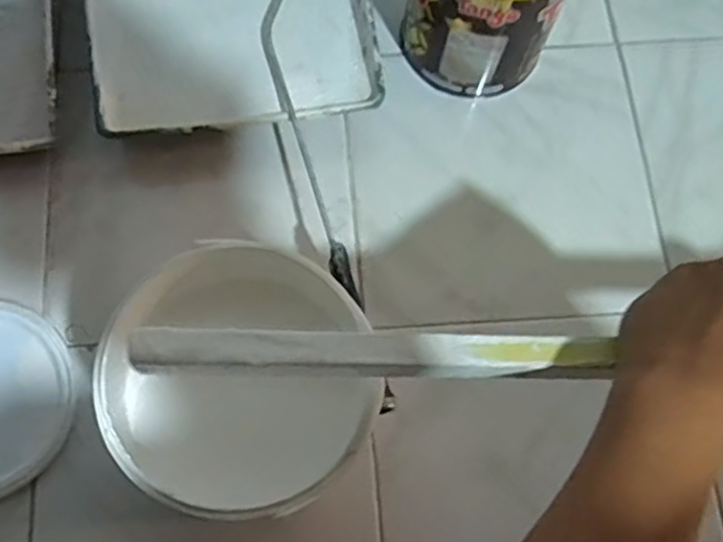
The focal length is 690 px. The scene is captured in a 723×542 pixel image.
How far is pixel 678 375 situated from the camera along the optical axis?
0.343 m

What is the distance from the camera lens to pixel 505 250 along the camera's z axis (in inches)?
27.32

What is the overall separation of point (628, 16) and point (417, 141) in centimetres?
29.9

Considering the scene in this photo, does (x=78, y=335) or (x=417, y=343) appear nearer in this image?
(x=417, y=343)

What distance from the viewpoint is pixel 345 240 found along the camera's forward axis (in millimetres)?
694

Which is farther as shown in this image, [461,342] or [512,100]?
[512,100]

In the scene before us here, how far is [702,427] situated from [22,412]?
53.8 cm

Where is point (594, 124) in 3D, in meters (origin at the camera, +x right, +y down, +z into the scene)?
(0.246, -0.155, 0.757)

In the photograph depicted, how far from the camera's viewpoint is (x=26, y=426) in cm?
59.6

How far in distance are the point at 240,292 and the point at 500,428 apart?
27.1 cm

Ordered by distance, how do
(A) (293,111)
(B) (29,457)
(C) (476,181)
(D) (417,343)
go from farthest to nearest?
(C) (476,181)
(A) (293,111)
(B) (29,457)
(D) (417,343)

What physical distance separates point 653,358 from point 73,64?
25.61 inches

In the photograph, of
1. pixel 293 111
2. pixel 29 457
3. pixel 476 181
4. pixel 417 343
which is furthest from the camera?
pixel 476 181

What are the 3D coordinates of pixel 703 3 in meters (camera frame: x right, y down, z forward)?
(0.391, -0.307, 0.832)

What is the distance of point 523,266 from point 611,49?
29.0 cm

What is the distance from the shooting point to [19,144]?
655 millimetres

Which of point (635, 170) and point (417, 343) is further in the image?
point (635, 170)

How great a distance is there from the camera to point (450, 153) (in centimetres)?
73.9

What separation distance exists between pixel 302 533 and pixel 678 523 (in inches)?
13.75

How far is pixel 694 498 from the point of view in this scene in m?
0.322

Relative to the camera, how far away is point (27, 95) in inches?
27.51

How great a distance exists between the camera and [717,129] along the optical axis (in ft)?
2.544

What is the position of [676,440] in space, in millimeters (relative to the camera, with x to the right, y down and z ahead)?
(147, 80, 331)
